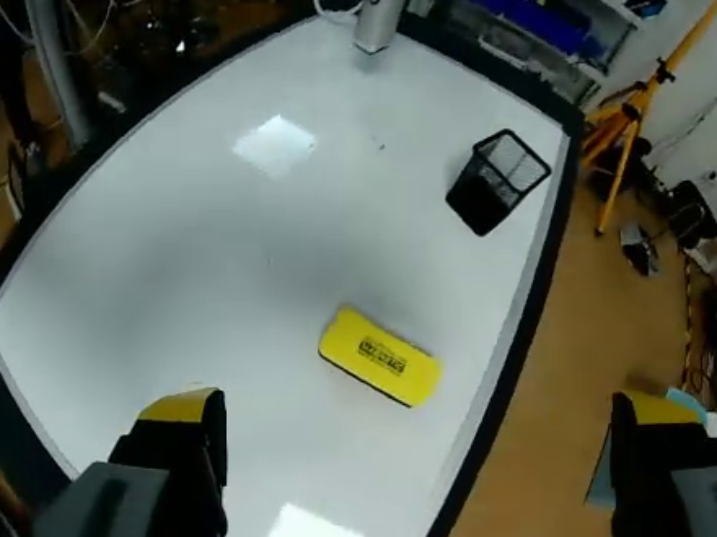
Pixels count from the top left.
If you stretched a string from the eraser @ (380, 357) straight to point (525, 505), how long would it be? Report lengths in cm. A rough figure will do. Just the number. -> 114
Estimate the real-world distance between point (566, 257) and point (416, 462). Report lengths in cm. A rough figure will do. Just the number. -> 146
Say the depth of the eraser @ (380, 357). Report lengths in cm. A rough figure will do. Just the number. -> 30
